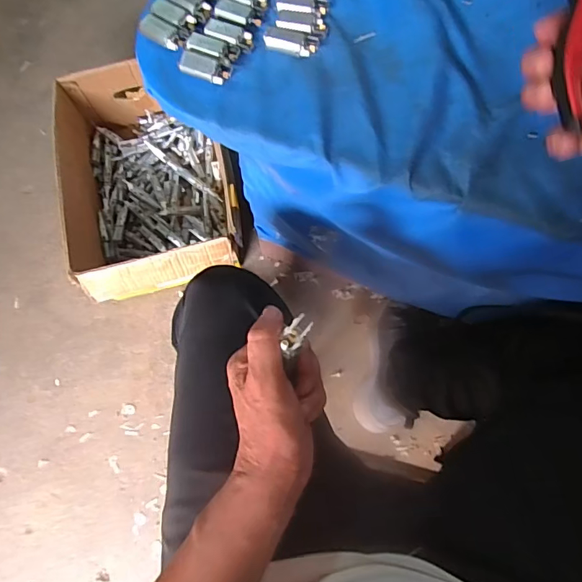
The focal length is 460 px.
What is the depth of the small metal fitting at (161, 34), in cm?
41.8
